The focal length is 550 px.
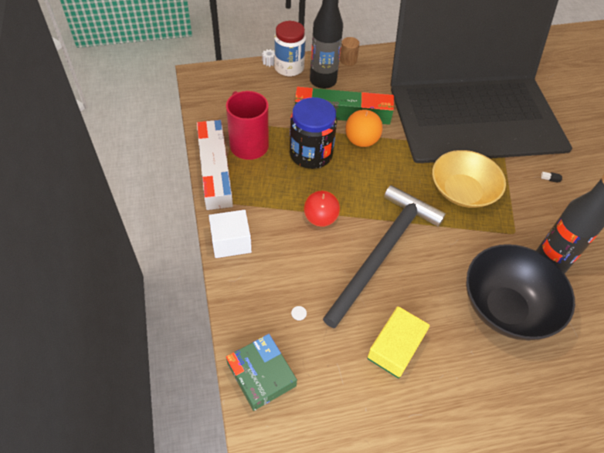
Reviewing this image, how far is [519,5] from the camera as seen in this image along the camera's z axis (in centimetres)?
110.6

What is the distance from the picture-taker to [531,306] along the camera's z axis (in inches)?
35.38

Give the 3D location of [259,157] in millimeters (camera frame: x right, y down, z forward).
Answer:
(-83, -134, 1066)

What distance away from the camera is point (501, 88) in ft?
3.922

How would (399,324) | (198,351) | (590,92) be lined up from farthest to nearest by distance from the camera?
(198,351) > (590,92) > (399,324)

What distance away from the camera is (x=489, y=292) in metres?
0.912

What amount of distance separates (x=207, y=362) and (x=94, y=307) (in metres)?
0.670

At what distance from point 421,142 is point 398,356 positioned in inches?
18.37

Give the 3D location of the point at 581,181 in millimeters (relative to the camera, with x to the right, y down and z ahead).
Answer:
(537, -86, 1066)

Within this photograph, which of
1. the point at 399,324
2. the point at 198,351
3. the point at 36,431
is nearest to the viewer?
the point at 36,431

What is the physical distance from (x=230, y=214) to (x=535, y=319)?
0.521 metres

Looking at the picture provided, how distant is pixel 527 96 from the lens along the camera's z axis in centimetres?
118.1

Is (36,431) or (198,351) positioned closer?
(36,431)

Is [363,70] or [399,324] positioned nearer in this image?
[399,324]

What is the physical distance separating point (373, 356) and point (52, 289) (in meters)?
0.504

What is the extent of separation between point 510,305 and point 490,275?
2.26 inches

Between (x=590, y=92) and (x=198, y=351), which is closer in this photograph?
(x=590, y=92)

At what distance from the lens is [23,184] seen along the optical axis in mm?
799

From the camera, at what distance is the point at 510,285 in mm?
920

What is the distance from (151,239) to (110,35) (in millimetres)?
1150

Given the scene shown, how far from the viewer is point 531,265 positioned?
0.909m

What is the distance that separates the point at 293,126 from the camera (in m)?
0.990

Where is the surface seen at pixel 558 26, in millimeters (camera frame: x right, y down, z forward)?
(626, -489, 1357)
